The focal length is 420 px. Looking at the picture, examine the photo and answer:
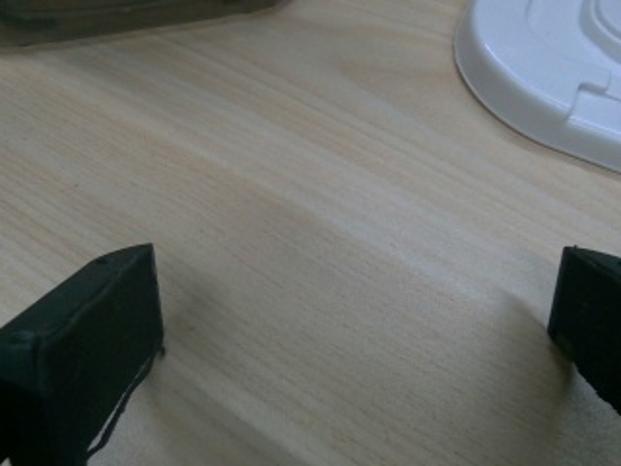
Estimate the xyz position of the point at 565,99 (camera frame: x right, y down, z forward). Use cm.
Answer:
(7.2, -3.7, 11.6)

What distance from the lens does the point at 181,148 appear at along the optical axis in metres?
0.123

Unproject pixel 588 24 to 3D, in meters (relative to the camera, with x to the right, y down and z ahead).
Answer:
(0.090, -0.067, 0.133)

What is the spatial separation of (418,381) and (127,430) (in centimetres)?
6.3

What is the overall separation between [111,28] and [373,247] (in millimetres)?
121

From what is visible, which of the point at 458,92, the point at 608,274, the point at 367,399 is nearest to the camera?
the point at 608,274

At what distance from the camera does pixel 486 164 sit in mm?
120

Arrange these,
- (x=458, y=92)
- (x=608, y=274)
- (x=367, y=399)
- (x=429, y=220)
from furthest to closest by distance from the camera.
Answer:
(x=458, y=92), (x=429, y=220), (x=367, y=399), (x=608, y=274)

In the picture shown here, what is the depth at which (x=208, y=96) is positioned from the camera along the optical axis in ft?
0.437

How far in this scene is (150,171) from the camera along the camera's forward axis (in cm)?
12.0

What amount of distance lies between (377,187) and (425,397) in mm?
55

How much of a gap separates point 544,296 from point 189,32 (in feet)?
0.457

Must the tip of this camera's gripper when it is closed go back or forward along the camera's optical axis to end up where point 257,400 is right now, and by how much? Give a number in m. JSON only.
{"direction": "back", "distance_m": 0.021}

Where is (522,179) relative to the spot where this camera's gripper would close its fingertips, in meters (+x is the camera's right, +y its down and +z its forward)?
(0.049, -0.021, 0.005)

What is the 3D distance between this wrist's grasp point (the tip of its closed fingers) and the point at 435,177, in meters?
0.034

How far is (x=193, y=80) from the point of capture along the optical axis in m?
0.137

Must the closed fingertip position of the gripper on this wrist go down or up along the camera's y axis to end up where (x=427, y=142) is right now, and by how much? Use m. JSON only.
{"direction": "up", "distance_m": 0.033}

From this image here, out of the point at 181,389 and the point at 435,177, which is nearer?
the point at 181,389

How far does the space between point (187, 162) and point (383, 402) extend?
0.082 metres

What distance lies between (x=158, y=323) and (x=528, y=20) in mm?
141

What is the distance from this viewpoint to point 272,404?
9.1 centimetres

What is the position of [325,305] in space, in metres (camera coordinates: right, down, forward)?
(0.004, 0.017, 0.101)

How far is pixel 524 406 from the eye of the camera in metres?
0.090

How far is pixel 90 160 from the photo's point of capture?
122 millimetres

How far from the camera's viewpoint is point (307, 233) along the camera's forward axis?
0.110 metres

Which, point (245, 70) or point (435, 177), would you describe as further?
point (245, 70)

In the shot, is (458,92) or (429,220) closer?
(429,220)
